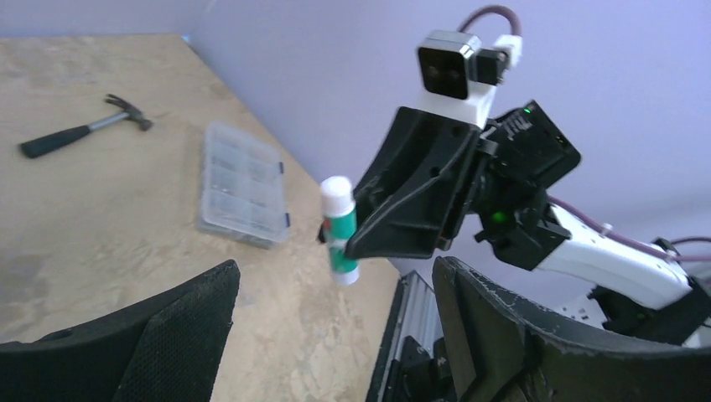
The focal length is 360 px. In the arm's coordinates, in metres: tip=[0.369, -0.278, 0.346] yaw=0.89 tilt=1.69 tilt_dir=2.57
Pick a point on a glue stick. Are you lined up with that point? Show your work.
Glue stick: pixel (336, 188)
Going straight down, the gripper lands: below the image
Error right in the image ≈ 0.002 m
Error up in the image ≈ 0.062 m
Image right, in the arm's axes = (cos(yaw), sin(yaw)) = (cos(0.89), sin(0.89)) = (0.629, 0.777)
Image up, in the arm's axes = (-sin(yaw), cos(yaw)) = (-0.777, 0.629)
Move = error right · image right + error up · image up = 0.002 · (0.629, 0.777) + 0.062 · (-0.777, 0.629) = (-0.047, 0.041) m
New position = tip + move = (0.369, -0.278) + (-0.047, 0.041) = (0.322, -0.237) m
Distance to move = √((-0.047)² + 0.041²) = 0.062 m
Lined up (within 0.02 m)? 0.062 ≥ 0.02, so no
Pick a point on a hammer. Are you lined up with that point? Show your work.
Hammer: pixel (38, 146)
Going straight down, the gripper lands: below the image
Error right in the image ≈ -0.202 m
Error up in the image ≈ 0.256 m
Image right, in the arm's axes = (cos(yaw), sin(yaw)) = (cos(0.89), sin(0.89)) = (0.629, 0.777)
Image up, in the arm's axes = (-sin(yaw), cos(yaw)) = (-0.777, 0.629)
Move = error right · image right + error up · image up = -0.202 · (0.629, 0.777) + 0.256 · (-0.777, 0.629) = (-0.326, 0.004) m
New position = tip + move = (0.369, -0.278) + (-0.326, 0.004) = (0.043, -0.274) m
Distance to move = √((-0.326)² + 0.004²) = 0.326 m
Lined up (within 0.02 m)? 0.326 ≥ 0.02, so no
